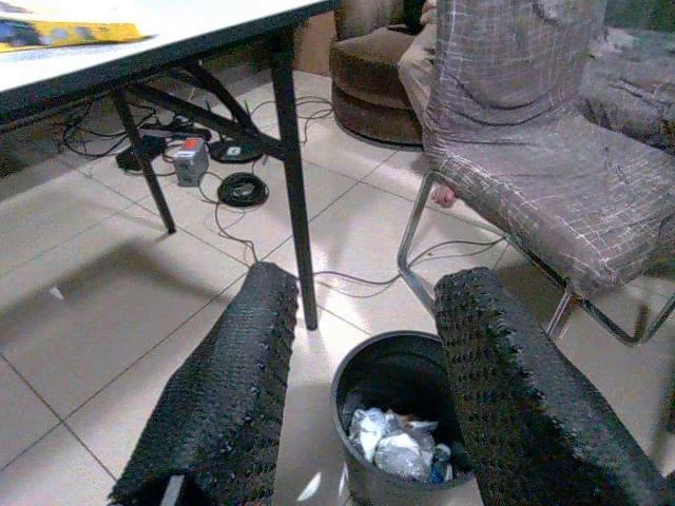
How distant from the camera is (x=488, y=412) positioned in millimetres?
76

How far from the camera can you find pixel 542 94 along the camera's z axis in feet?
2.903

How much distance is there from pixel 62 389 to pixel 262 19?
87.0 centimetres

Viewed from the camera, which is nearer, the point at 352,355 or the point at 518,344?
the point at 518,344

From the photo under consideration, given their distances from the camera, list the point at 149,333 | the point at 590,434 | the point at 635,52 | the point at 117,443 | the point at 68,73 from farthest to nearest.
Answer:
1. the point at 635,52
2. the point at 149,333
3. the point at 117,443
4. the point at 68,73
5. the point at 590,434

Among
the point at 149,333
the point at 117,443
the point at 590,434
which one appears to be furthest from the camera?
the point at 149,333

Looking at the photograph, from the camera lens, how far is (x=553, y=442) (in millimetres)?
58

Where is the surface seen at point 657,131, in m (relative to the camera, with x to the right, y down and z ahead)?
(0.691, -0.253, 0.920)

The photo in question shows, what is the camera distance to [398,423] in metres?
0.773

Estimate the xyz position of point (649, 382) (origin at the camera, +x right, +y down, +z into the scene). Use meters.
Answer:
(0.654, 0.280, 0.895)

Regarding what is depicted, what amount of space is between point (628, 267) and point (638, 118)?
1.696 feet

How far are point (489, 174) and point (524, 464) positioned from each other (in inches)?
29.48

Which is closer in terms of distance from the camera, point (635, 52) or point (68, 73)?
point (68, 73)

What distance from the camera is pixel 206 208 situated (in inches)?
54.16

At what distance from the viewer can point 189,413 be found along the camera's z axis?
5.8 centimetres

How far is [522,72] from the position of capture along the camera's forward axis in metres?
0.848

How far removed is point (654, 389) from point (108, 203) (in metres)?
1.569

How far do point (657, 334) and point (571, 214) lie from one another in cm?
55.8

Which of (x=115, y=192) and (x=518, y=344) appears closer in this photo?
(x=518, y=344)

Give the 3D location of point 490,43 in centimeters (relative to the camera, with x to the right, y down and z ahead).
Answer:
(28.7, -38.2, 79.5)

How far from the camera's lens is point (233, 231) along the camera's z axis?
1.288m

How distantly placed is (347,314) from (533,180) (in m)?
0.522

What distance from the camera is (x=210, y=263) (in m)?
1.191
